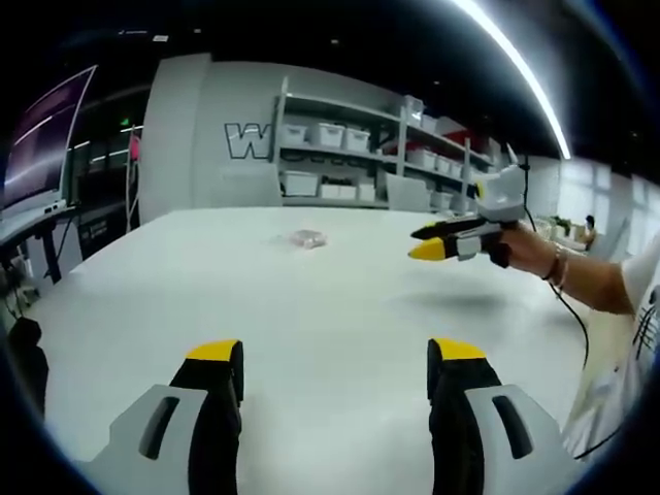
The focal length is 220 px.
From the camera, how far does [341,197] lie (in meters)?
2.539

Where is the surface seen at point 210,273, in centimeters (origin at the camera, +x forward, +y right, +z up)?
(33.2, -21.3, -4.2)

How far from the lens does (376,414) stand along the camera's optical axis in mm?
131

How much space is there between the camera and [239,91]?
2.153 m

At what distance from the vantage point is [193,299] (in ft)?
0.825

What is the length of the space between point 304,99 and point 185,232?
2018 mm

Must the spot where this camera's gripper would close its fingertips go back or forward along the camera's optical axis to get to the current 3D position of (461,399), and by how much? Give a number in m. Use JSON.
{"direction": "back", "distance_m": 0.067}

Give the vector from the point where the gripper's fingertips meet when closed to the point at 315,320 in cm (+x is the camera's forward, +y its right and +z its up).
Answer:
(12.7, -2.1, -3.4)

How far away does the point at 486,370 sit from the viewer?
0.228ft

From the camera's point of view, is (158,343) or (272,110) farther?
(272,110)

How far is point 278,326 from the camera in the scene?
0.233m

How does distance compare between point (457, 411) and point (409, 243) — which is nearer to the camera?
point (457, 411)

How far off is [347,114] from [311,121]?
17.74 inches

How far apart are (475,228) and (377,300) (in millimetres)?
177

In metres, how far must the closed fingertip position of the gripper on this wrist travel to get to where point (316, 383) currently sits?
0.073

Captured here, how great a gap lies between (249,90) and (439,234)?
3.103m

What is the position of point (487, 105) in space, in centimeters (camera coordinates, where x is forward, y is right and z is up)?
(254.2, 271.4, 256.2)

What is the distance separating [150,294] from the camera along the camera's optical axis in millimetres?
235

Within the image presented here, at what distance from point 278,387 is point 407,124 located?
9.792 feet

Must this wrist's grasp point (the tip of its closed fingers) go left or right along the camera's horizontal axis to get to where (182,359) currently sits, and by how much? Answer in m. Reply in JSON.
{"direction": "left", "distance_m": 0.143}

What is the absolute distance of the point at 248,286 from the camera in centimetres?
31.3

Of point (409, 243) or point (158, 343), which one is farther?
point (409, 243)

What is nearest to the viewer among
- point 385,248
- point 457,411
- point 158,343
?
point 457,411

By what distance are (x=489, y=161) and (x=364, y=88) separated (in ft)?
9.289

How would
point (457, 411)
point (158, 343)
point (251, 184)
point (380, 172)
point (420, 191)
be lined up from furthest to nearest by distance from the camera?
1. point (380, 172)
2. point (420, 191)
3. point (251, 184)
4. point (158, 343)
5. point (457, 411)

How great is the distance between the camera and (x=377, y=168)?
2882 mm

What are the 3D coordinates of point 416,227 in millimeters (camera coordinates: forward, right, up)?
(862, 336, 92)
